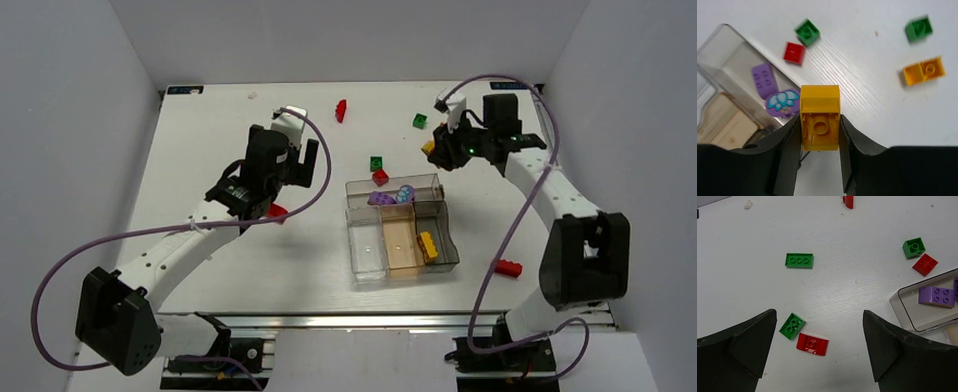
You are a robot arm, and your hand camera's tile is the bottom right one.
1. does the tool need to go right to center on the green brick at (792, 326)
Nope.
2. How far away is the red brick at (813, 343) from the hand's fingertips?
Roughly 19.3 centimetres.
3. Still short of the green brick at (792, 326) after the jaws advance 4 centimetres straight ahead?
Yep.
